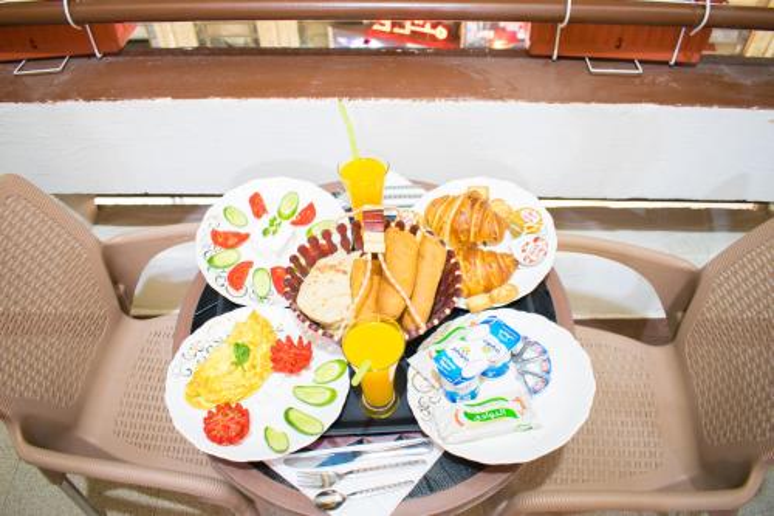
Find the distance between the round white plate near [259, 400] and the camera. Report lengths in centimetres. Number only. 96.2
I want to know how far the black serving tray is from the camera. Report lengths in centimetres. Number only. 97.4
Need depth of the table knife from the camera. Report lengths in centimetres. Number only. 92.4
I'd like the distance from the camera to the bread basket. Report lengths in centimetres. Number only. 106.7
How far does the surface at [376, 288] lie from the point of view of this shot? Report lengths in centimetres. Number only. 97.0
